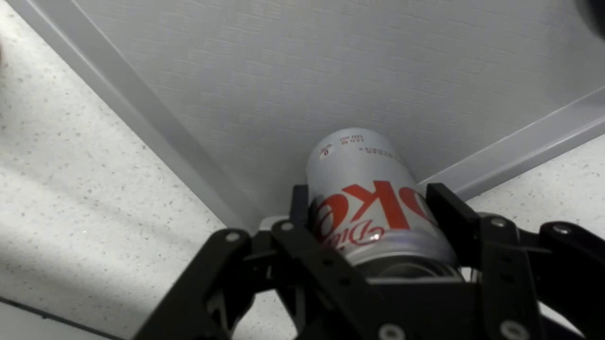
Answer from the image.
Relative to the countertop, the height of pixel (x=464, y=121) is 0in.
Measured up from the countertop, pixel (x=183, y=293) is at 6in.
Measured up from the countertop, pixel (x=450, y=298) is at 6in.
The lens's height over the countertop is 8in.
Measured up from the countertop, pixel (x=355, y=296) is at 6in.
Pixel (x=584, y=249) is 5in above the countertop.
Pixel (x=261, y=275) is 5in above the countertop.
